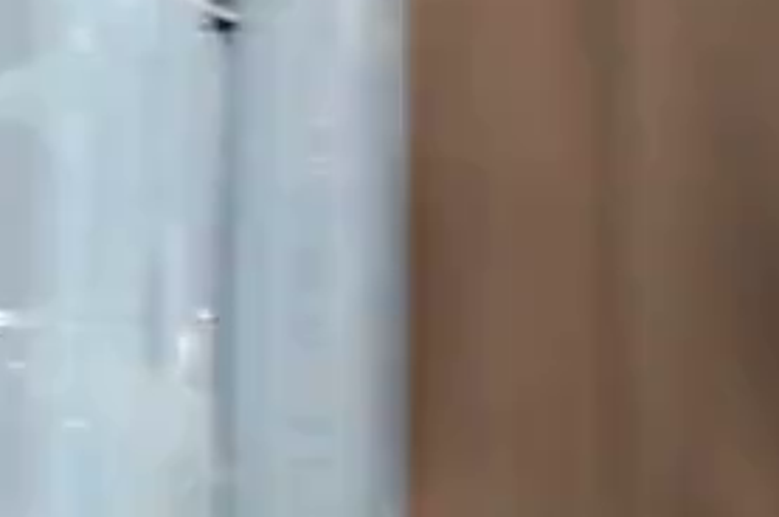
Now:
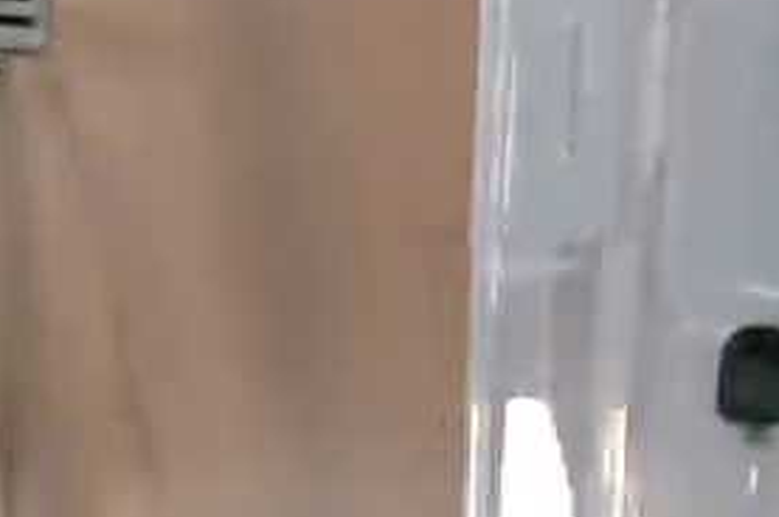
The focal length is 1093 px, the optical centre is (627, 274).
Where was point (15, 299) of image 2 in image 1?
out of view
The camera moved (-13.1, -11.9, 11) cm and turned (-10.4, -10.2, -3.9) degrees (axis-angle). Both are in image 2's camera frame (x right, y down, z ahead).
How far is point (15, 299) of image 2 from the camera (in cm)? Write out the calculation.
Same point in image 1: out of view, so can't triangulate
Depth: about 94.3 cm
